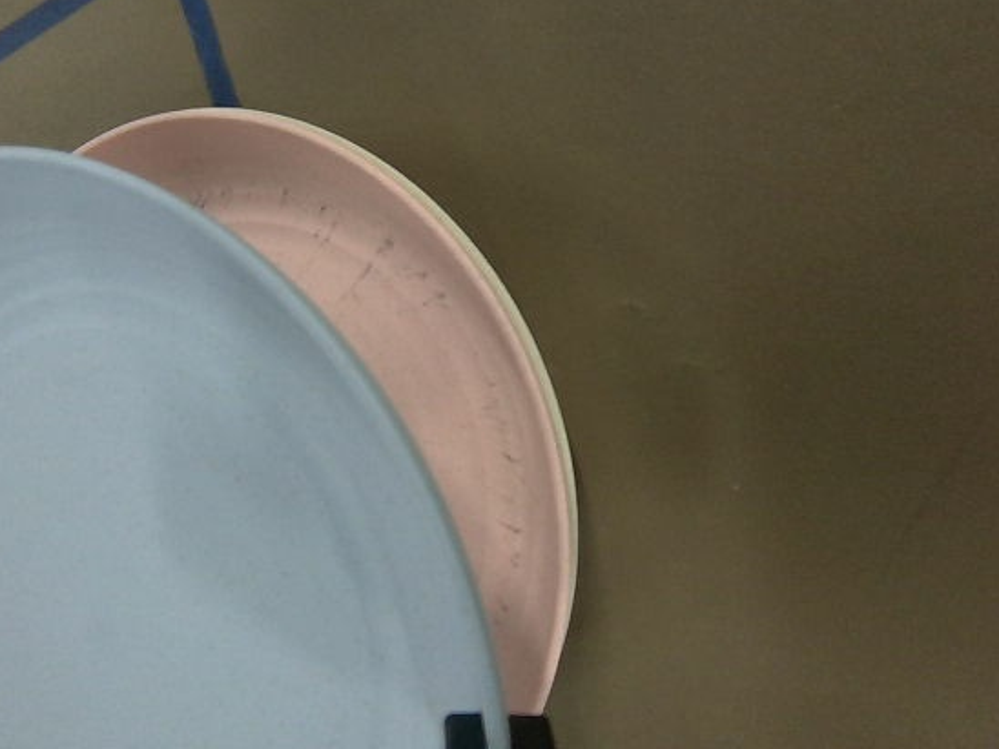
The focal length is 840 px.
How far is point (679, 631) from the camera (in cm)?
23.3
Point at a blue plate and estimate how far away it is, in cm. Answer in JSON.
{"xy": [113, 492], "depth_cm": 18.8}
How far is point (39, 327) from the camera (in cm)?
18.8
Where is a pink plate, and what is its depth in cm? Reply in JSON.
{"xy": [423, 328], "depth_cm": 23.5}
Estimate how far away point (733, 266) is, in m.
0.218
